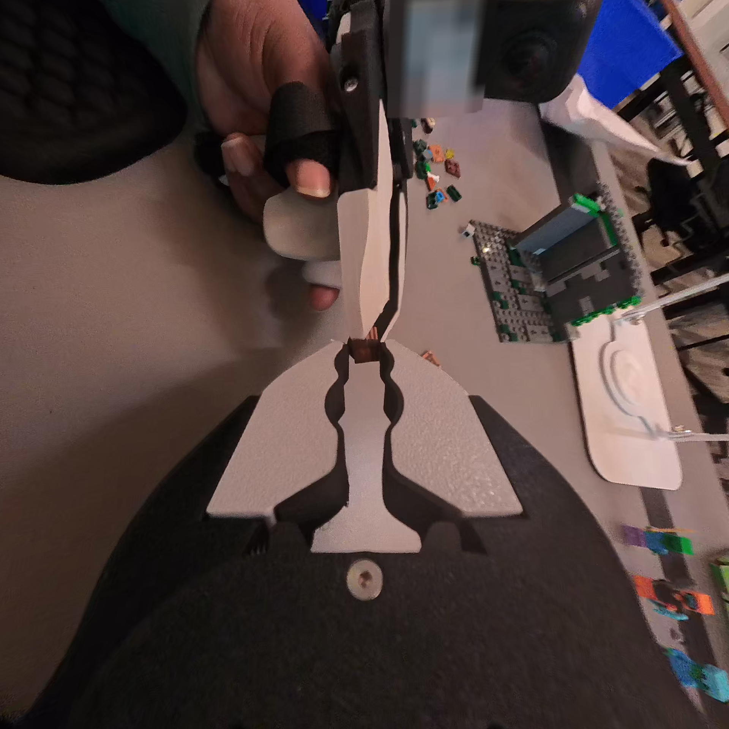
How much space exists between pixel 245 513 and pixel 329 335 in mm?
149

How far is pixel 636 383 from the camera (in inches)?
13.38

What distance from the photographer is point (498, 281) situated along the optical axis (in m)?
0.288

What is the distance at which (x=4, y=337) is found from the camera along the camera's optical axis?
0.132 meters

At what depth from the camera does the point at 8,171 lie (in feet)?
0.478

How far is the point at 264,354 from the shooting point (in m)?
0.180

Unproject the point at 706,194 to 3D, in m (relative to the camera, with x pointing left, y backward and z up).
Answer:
(-1.381, -1.235, 0.688)

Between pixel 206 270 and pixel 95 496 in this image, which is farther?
pixel 206 270

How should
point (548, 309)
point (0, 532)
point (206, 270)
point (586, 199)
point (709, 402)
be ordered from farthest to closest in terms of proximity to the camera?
point (709, 402) → point (548, 309) → point (586, 199) → point (206, 270) → point (0, 532)

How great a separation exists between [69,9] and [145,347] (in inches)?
7.45

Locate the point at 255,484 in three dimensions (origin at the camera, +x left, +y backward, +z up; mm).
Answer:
(24, -68, -27)

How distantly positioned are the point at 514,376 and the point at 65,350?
30.1 cm

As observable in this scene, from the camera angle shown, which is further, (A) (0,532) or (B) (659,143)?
(B) (659,143)

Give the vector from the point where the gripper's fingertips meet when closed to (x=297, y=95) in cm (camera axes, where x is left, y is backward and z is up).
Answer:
(2.5, 3.1, 9.2)

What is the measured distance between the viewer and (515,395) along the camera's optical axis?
0.869ft

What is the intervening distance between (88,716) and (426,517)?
58 mm

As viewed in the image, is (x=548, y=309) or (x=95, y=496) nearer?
(x=95, y=496)

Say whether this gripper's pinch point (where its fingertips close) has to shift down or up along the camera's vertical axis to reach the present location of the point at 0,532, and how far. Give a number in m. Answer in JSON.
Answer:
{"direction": "down", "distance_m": 0.072}

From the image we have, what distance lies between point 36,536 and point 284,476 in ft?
0.422

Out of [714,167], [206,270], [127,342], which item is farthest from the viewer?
[714,167]

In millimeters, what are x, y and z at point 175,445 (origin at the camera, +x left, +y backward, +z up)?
(92, -149, -40)

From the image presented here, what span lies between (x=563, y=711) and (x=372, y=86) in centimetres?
15.9

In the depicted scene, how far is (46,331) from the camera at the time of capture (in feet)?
0.457

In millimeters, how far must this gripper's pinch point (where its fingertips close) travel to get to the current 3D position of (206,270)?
109

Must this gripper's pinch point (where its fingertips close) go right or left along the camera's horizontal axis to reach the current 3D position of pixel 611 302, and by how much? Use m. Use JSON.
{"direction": "right", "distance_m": 0.216}

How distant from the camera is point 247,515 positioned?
6.3 cm

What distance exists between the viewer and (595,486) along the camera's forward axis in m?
0.278
